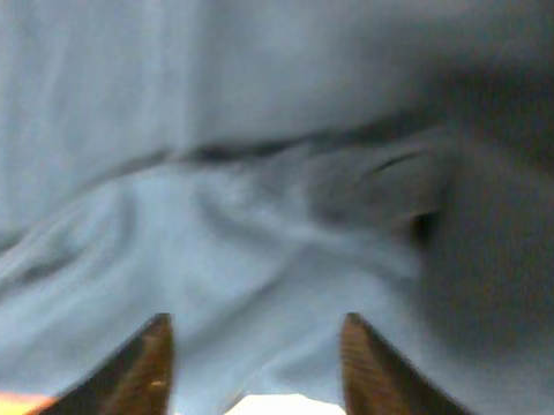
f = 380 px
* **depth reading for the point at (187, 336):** 8.1 inches
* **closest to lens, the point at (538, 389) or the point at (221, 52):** The point at (538, 389)
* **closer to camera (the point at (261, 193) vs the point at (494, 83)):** The point at (494, 83)
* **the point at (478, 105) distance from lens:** 6.4 inches
